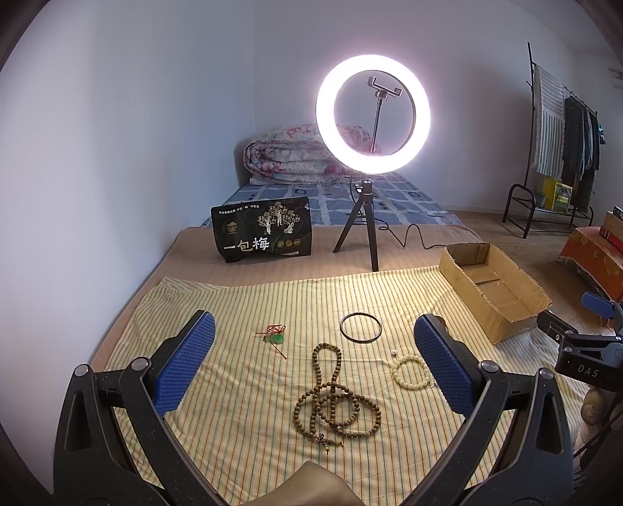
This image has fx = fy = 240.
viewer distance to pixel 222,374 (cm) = 29.7
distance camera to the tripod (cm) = 52.8
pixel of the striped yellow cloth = 241,390
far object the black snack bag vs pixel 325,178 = pixel 325,178
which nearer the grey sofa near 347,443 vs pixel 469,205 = Not in this picture.
